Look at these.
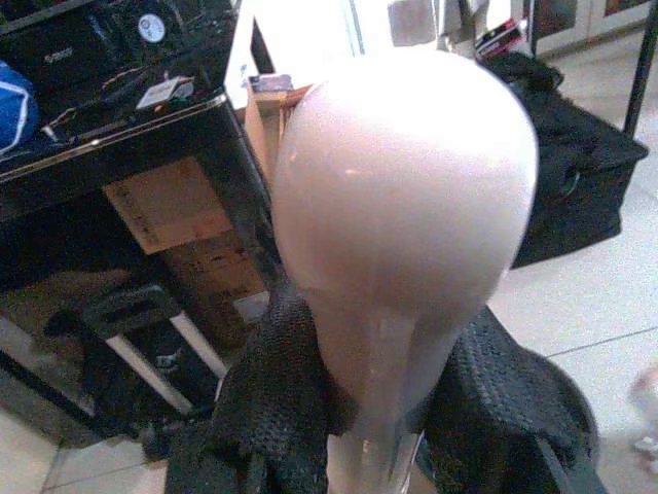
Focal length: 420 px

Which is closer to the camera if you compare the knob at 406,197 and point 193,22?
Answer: the knob at 406,197
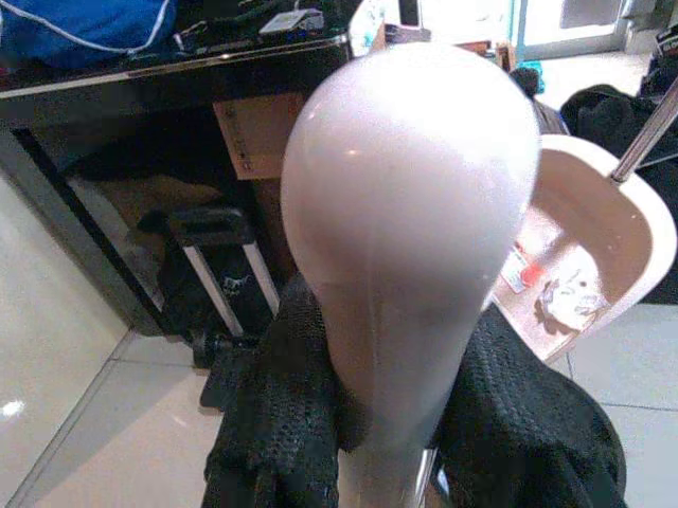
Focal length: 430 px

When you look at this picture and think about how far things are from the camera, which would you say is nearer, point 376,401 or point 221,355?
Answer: point 376,401
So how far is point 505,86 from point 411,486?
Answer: approx. 7.3 centimetres
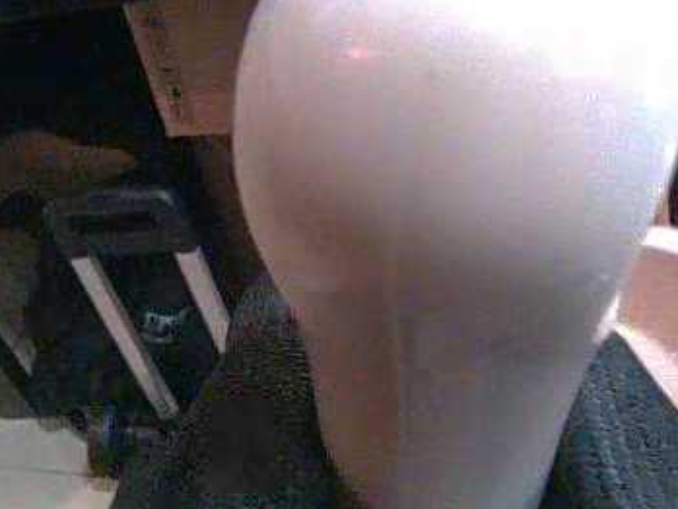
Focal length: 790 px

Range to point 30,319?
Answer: approx. 115.3 centimetres
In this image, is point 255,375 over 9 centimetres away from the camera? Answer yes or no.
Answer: no
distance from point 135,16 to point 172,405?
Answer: approx. 48.8 centimetres
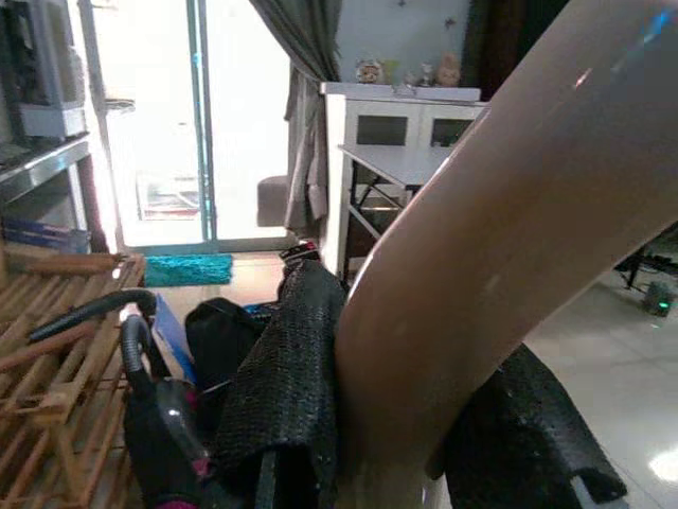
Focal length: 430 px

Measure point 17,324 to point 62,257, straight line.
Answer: approx. 27.2 centimetres
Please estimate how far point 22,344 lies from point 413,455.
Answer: approx. 91.1 centimetres
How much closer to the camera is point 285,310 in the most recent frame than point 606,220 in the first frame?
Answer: 94.9 centimetres
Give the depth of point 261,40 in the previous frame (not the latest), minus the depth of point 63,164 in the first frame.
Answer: -51.9 centimetres
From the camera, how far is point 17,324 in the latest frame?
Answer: approx. 81.7 centimetres
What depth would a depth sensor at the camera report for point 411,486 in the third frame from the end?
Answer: approx. 8.3 centimetres
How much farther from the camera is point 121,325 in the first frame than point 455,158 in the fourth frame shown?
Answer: 67.3 centimetres
